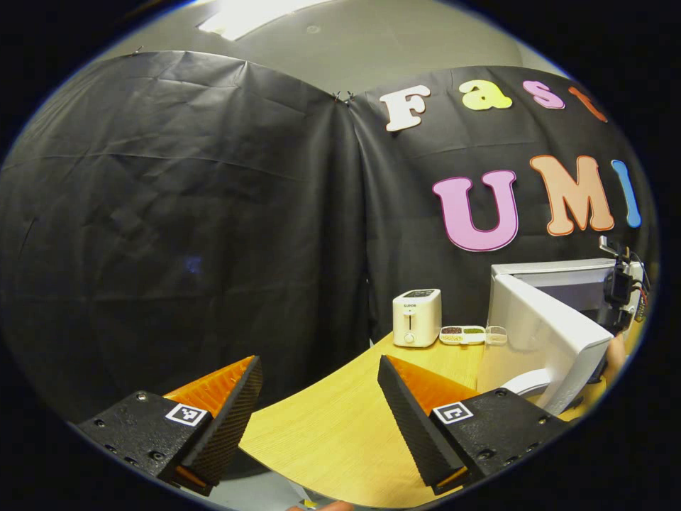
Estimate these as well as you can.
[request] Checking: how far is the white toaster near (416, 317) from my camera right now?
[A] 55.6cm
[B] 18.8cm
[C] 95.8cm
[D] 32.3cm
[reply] A
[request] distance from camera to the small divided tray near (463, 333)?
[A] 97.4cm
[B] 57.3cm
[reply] B
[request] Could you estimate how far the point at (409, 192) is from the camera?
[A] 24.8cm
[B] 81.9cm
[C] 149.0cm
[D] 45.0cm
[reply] B
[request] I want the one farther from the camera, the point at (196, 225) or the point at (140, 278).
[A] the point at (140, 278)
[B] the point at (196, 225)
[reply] B
